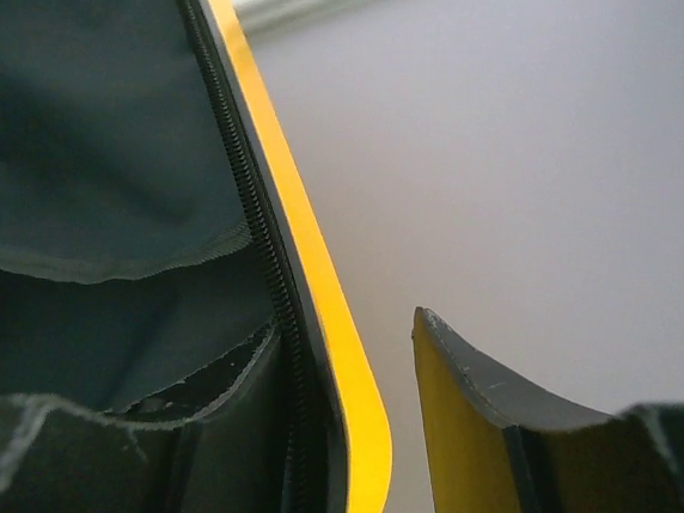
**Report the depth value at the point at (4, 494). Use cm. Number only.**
3.1

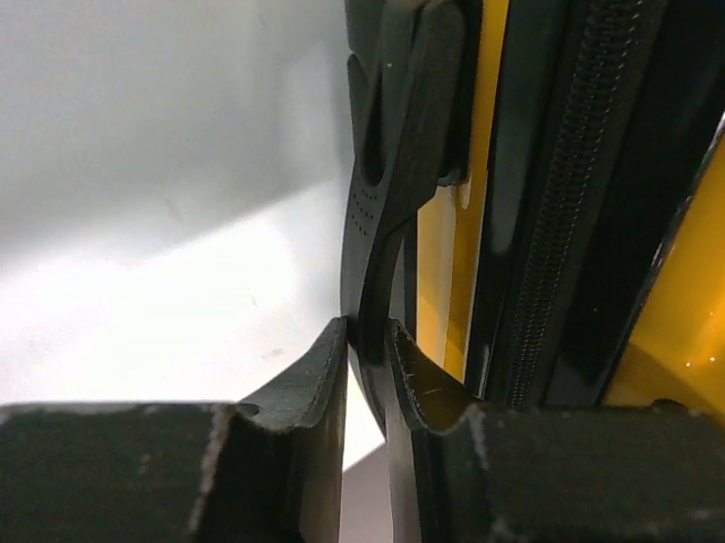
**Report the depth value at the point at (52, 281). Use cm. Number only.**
17.4

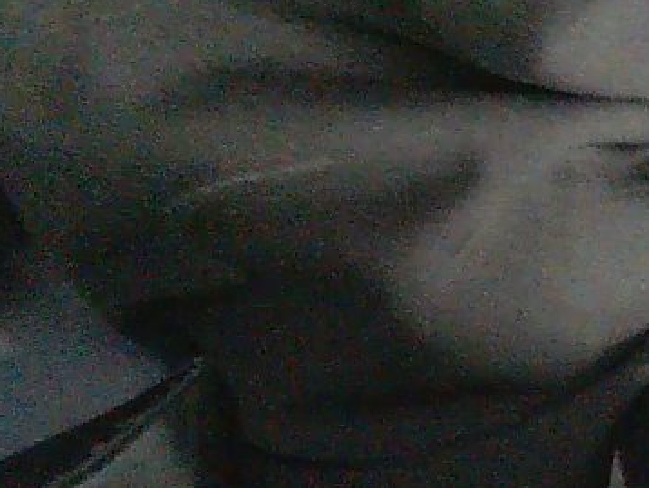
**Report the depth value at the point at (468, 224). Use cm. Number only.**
10.2

